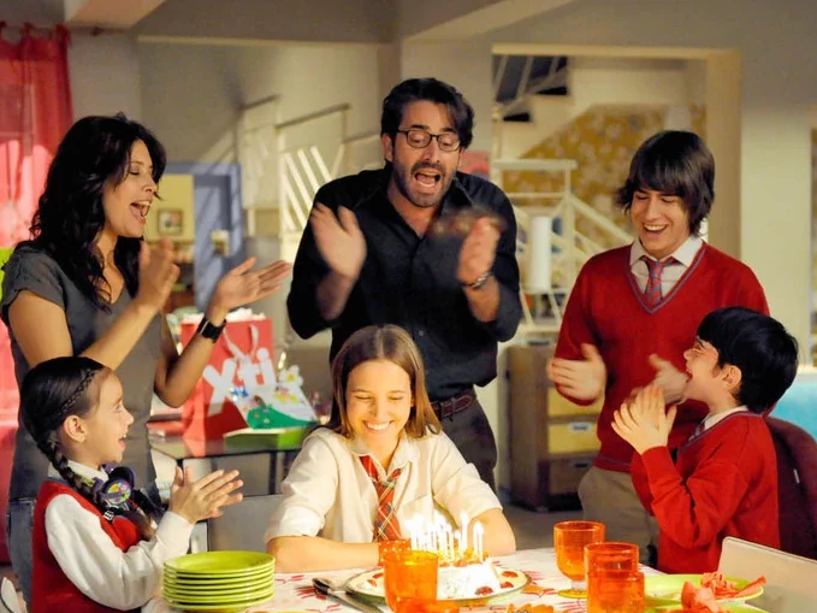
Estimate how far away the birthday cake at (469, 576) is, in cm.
217.6
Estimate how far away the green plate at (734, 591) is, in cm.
221.5
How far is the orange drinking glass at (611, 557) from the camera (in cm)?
191.8
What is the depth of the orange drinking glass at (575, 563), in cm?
222.1
